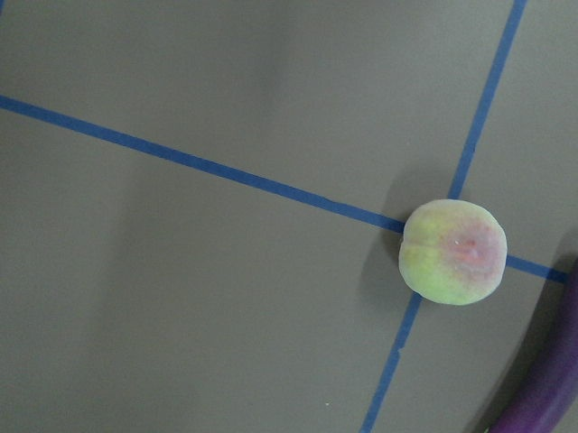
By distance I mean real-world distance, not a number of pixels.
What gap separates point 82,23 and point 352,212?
27.1 cm

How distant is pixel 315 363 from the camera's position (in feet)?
1.222

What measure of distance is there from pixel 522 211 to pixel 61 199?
39.4 centimetres

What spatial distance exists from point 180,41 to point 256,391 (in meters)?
0.307

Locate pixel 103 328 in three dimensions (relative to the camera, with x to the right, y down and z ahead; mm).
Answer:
(-162, 97, 366)

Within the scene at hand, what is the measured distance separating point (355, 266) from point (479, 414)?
0.592 feet

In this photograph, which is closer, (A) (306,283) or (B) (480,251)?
(B) (480,251)

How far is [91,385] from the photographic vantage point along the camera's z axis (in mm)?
371

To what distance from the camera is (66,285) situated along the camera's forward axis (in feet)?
1.187

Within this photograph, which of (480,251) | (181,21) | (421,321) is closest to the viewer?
(480,251)

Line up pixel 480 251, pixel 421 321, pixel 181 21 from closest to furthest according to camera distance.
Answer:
pixel 480 251
pixel 181 21
pixel 421 321

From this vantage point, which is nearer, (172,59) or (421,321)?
(172,59)

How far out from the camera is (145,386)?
372 millimetres

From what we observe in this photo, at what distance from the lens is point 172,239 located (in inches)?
14.15

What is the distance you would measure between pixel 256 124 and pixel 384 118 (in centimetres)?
10.7

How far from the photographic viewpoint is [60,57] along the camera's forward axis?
1.123ft

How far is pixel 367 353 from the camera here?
1.220ft

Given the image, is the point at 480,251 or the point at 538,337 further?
the point at 538,337

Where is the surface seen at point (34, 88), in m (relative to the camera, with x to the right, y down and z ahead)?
(-0.210, -0.107, 0.344)

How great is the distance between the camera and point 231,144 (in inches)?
13.86

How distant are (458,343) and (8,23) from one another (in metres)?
0.468

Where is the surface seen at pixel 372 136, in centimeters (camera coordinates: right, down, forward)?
(7.0, -6.9, 35.3)

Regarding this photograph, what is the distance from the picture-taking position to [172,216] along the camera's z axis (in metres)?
0.357
